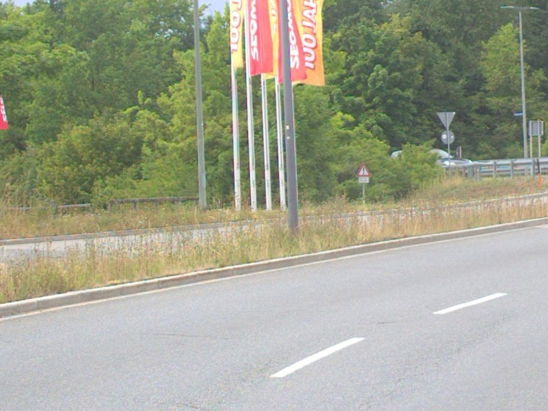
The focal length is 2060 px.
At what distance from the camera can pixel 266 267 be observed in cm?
2609

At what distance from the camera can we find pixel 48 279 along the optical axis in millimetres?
21773

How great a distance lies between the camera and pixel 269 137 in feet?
185

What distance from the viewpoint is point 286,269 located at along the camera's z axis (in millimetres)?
26748

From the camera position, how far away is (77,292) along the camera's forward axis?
21.6 meters

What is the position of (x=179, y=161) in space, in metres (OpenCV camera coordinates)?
(-3.42, -1.58, 75.05)

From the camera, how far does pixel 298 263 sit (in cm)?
2725

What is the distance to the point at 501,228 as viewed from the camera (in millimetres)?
34439

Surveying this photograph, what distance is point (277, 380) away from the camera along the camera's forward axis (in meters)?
14.9

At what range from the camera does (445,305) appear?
2155 cm
